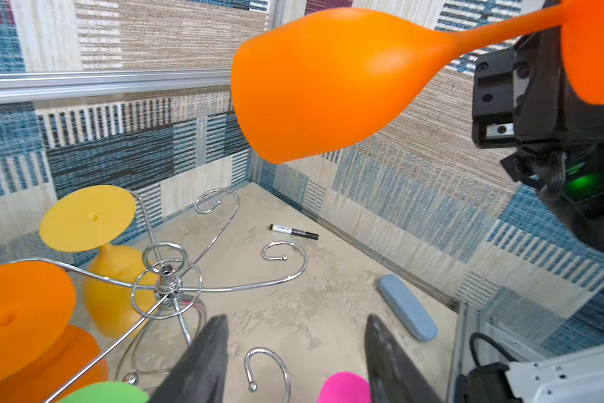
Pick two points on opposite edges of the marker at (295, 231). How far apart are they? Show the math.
True size ≈ 14.6 cm
Opposite edges: (269, 226), (318, 237)
Size in pixels = √((318 − 269)² + (237 − 226)²) = 50 px
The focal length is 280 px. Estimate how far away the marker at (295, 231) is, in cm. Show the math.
Depth = focal length × true size / size in pixels = 280 × 14.6 / 50 = 81.8 cm
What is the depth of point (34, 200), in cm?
50.4
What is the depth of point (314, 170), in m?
0.889
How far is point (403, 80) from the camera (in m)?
0.137
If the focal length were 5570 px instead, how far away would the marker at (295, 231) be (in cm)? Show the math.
Depth = focal length × true size / size in pixels = 5570 × 14.6 / 50 = 1626.4 cm
